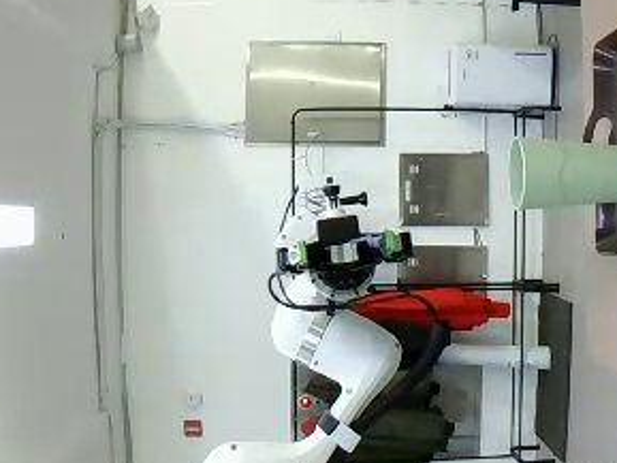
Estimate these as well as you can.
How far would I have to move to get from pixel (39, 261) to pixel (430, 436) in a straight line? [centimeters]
Best guess: 222.4 centimeters.

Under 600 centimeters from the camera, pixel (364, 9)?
yes

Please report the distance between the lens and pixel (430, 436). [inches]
It's roughly 158.9 inches from the lens.

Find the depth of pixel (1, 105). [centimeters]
Roughly 280.3 centimeters from the viewpoint.

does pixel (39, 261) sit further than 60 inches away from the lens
yes

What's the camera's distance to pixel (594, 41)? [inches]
Maybe 41.9 inches.

